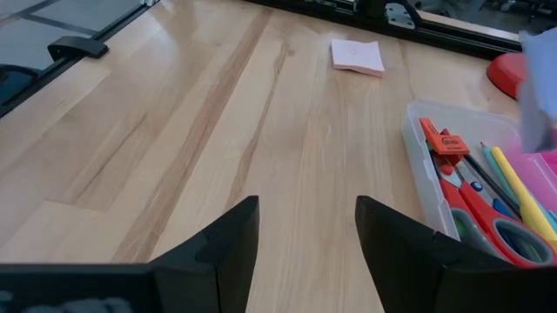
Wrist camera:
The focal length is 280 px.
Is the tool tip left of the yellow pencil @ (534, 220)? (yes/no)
Yes.
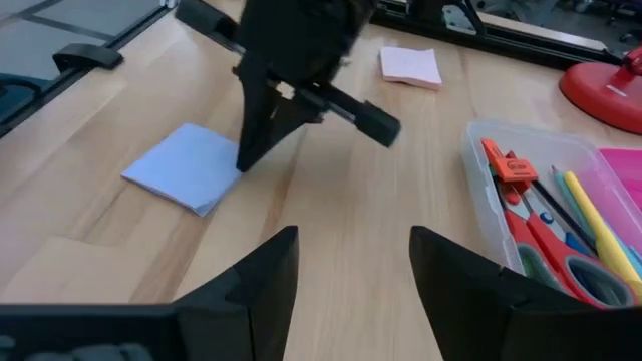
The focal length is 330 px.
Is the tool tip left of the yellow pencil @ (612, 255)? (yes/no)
Yes.
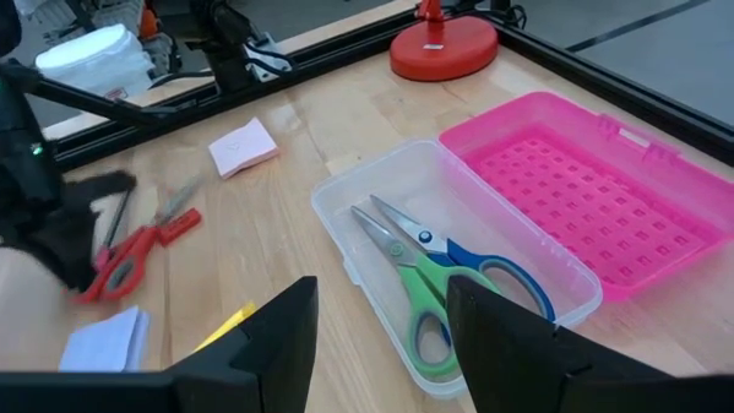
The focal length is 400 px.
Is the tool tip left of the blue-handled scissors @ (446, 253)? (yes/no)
Yes.
